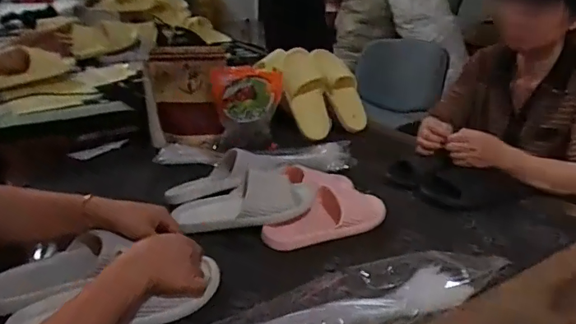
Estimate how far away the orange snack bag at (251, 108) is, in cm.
116.3
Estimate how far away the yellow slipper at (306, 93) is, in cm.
132.4
